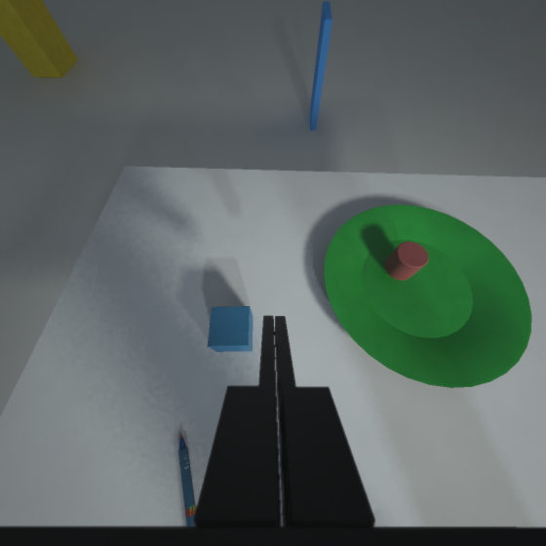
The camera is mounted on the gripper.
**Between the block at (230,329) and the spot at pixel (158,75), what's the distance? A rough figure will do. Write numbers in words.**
One hundred twelve inches

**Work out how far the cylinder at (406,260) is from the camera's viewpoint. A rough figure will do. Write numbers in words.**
Nine inches

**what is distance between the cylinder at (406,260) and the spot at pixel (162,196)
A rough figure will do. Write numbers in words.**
Thirteen inches

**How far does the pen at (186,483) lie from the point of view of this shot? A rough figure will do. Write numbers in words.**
Seven inches

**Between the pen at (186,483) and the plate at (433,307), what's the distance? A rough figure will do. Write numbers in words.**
Eleven inches

